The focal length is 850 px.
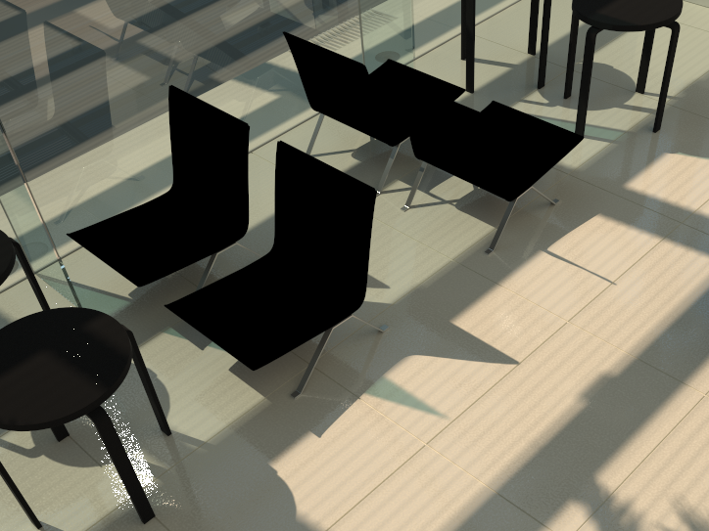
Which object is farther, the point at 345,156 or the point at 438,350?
the point at 345,156

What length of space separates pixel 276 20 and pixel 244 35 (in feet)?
0.89

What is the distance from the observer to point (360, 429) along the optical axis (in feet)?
13.4

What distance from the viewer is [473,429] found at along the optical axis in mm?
4036

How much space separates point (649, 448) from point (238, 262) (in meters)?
2.62

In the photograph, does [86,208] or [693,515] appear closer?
[693,515]

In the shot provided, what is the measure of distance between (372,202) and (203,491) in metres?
1.57

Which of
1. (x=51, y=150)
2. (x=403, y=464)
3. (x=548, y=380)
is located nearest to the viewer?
(x=403, y=464)

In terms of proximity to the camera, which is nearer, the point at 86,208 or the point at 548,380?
the point at 548,380

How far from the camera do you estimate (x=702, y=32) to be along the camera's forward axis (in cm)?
697

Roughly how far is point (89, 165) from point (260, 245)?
110cm

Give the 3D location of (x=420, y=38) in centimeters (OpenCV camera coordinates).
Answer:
(52, -172, 696)

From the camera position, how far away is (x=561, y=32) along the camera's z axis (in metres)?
7.16

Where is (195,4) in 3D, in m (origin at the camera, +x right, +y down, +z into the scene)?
(-0.93, -1.51, 5.41)

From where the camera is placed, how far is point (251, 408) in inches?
168

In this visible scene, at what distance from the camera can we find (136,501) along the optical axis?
3.67m

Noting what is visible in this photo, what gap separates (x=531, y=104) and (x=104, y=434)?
4.15 meters

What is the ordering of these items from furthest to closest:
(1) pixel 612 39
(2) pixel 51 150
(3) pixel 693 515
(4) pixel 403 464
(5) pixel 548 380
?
(1) pixel 612 39 > (2) pixel 51 150 > (5) pixel 548 380 > (4) pixel 403 464 > (3) pixel 693 515

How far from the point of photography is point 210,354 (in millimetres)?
4609

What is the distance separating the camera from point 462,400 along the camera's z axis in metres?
4.19

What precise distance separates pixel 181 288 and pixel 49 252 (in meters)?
0.73

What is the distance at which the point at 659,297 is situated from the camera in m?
4.65

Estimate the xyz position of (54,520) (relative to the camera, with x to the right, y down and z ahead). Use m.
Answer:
(-1.38, 1.17, 3.83)
